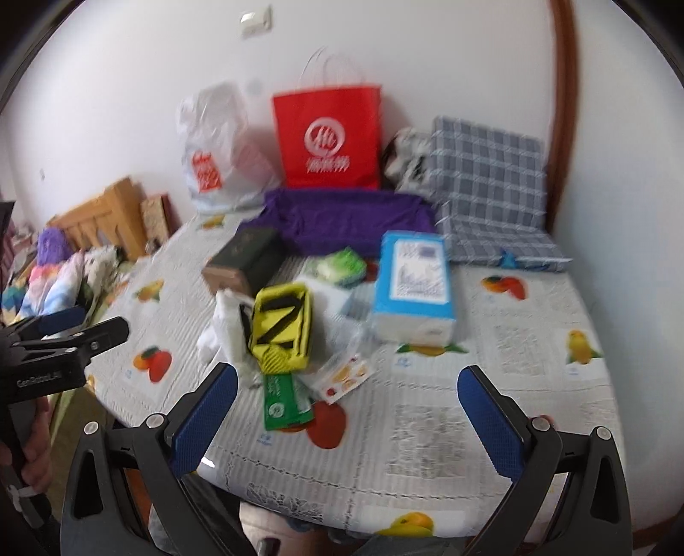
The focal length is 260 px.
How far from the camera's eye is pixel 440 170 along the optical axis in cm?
45.0

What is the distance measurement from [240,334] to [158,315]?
22.1 cm

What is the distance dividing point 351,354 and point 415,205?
1.115ft

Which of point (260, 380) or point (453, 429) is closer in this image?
point (453, 429)

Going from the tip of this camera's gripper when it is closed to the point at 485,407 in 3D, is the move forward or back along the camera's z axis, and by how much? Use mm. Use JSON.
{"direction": "back", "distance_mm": 50}

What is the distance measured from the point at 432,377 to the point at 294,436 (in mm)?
162

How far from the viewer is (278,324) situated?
0.958ft

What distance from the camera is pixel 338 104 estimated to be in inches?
17.84

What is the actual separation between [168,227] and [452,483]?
1116 mm

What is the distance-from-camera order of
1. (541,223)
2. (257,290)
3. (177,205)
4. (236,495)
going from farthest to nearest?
1. (177,205)
2. (541,223)
3. (257,290)
4. (236,495)

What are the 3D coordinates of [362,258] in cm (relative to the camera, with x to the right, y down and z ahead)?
(2.4, -5.4, 42.8)

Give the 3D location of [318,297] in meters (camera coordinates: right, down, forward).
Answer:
(-0.037, 0.008, 0.326)

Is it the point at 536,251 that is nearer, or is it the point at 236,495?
the point at 236,495

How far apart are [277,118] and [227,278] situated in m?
0.404

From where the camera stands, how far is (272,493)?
18.8cm

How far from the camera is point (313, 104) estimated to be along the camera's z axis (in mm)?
459

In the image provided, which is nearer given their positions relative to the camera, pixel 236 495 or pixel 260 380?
pixel 236 495

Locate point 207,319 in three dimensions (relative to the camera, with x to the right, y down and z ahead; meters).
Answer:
(-0.208, 0.042, 0.351)

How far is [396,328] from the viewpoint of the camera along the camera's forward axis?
29.1 centimetres

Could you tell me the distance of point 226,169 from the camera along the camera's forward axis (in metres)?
0.502

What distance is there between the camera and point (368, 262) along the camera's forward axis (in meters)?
0.428

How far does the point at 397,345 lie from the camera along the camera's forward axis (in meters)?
0.309

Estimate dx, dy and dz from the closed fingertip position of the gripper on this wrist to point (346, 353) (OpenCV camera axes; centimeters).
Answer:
(-0.3, 3.6, 17.1)

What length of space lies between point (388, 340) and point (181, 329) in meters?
0.300

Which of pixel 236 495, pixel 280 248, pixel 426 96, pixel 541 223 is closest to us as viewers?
pixel 236 495

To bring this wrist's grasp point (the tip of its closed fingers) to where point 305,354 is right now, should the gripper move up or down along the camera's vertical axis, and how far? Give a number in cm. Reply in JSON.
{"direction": "down", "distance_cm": 2.8}

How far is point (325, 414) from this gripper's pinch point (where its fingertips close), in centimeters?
15.4
